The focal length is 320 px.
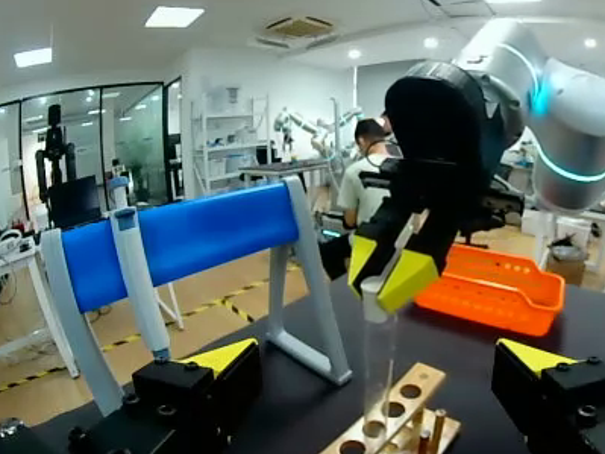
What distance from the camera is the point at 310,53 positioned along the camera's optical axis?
4791 mm

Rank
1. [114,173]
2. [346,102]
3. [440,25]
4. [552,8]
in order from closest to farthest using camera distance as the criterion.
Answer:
[114,173] < [552,8] < [440,25] < [346,102]

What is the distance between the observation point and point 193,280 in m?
2.57

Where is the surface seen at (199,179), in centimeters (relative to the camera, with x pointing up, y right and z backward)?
(69.6, -159.0, -470.5)

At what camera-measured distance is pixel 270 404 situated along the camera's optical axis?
382 mm

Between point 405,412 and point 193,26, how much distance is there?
174.35 inches

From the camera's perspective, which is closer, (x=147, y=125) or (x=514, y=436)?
(x=514, y=436)

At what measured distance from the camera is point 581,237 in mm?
2217

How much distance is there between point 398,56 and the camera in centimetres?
495.7

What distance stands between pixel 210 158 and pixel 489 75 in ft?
15.70

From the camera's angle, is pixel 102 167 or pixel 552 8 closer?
pixel 552 8

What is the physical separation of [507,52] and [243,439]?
512mm

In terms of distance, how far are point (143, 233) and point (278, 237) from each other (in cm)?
15.3

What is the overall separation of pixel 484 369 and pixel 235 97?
496.8cm

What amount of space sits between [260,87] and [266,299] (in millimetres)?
4036

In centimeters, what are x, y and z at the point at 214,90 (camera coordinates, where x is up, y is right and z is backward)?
(203.3, -142.3, -448.9)

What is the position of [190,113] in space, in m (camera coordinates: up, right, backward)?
(1.708, -1.800, -4.561)

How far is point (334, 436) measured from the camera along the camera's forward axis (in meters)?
0.32

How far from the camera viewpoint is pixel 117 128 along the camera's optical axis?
4931 mm

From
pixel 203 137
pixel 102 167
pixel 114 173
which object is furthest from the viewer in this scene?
pixel 102 167

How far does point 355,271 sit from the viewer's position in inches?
8.14

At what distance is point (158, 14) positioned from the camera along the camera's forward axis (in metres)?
2.75

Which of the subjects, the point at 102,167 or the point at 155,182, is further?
the point at 155,182
